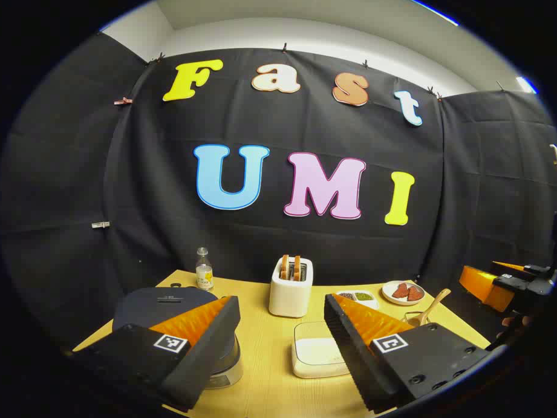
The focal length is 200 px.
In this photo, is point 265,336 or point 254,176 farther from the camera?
point 254,176

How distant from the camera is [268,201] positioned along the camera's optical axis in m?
0.798

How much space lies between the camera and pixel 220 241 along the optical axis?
2.599 feet

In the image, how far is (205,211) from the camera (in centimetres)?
78.9

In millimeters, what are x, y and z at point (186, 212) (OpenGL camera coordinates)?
(-404, -15, -784)

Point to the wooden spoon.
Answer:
[432,305]

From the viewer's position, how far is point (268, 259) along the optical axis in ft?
2.633

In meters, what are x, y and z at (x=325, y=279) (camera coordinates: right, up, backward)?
(0.212, -0.360, -0.804)

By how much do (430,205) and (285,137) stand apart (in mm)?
849

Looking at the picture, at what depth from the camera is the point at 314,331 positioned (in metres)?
0.439

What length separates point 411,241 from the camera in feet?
2.651

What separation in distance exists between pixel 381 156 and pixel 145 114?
1.227 meters

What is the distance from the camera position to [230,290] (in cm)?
68.2

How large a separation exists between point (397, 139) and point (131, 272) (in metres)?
1.570

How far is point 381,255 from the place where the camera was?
0.806 metres

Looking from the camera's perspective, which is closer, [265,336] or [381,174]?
[265,336]

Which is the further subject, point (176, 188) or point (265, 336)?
point (176, 188)

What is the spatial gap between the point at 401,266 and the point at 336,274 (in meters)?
0.368

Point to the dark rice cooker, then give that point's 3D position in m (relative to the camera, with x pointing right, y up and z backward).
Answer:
[164,299], at (-0.243, -0.218, -0.317)
